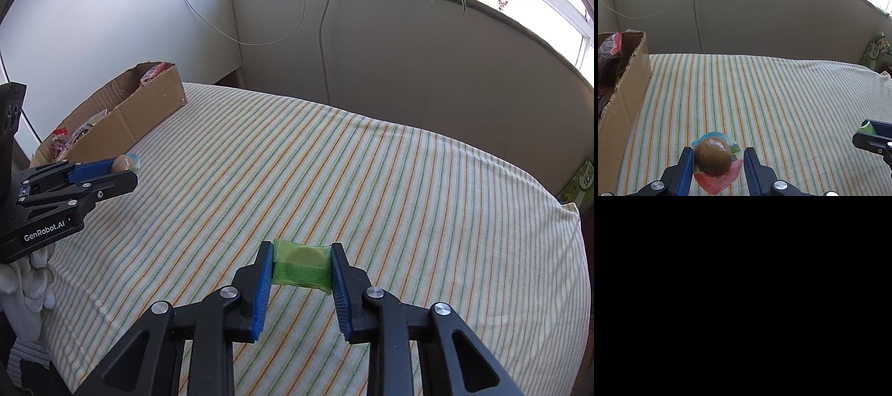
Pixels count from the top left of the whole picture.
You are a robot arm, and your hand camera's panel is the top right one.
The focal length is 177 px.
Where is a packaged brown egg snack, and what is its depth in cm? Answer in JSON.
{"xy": [713, 155], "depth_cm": 11.0}
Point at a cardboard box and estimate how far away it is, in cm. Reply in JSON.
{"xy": [613, 117], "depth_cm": 11.8}
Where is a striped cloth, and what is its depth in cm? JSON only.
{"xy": [779, 103], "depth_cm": 21.5}
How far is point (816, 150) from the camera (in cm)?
17.1
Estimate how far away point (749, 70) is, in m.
0.25
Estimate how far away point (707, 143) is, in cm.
11.4
